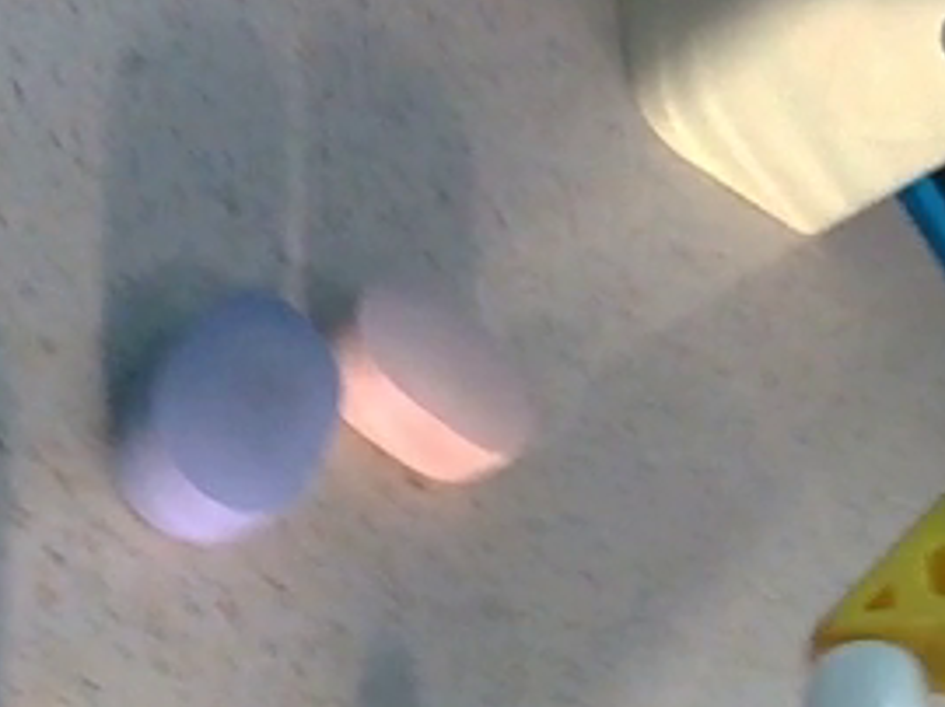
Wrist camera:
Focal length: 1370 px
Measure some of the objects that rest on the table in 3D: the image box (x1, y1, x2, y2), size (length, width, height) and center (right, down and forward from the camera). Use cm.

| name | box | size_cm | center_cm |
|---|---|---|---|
| purple round object | [119, 294, 340, 546] | [5.4, 3.9, 2.6] | [-5.5, 1.7, 29.6] |

